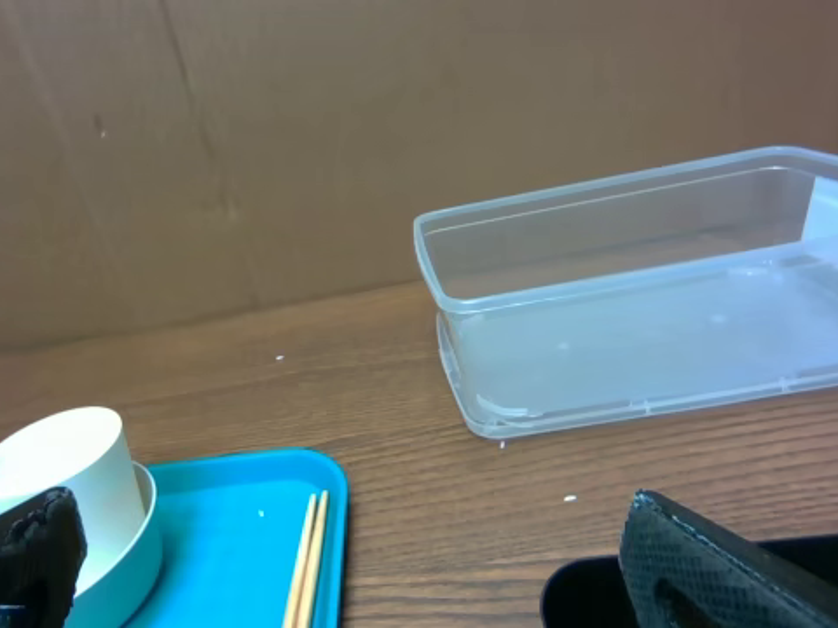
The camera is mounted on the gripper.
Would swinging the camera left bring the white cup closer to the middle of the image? yes
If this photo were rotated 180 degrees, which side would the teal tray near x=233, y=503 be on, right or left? right
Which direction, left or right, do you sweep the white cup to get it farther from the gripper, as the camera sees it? left
